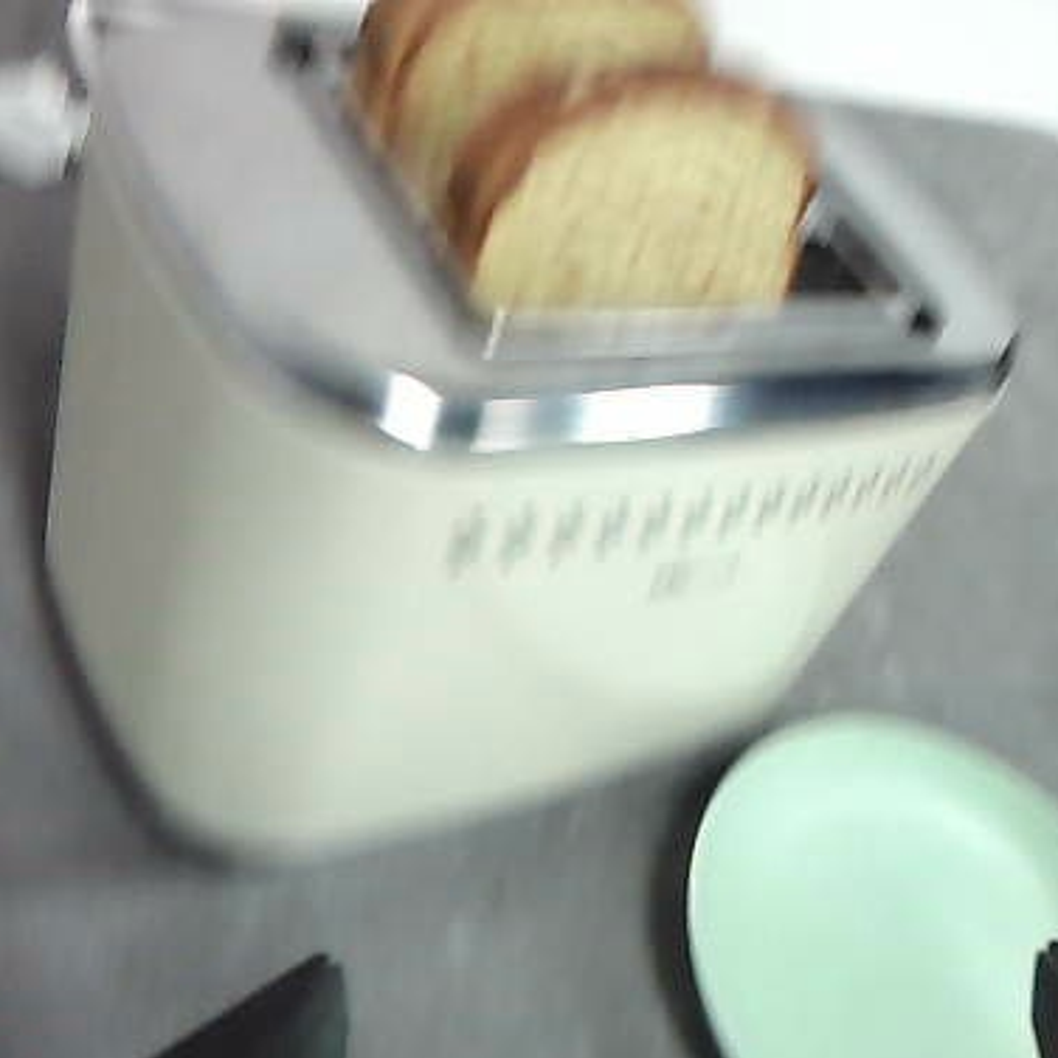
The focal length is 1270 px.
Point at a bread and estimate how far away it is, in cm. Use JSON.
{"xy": [637, 189], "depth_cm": 31.0}
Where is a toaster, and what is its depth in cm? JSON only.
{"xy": [406, 561], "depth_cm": 28.8}
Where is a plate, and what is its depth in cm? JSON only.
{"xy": [887, 873], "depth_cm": 49.3}
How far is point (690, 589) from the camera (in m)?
0.36
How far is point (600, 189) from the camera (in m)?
0.30
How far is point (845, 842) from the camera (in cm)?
49.5
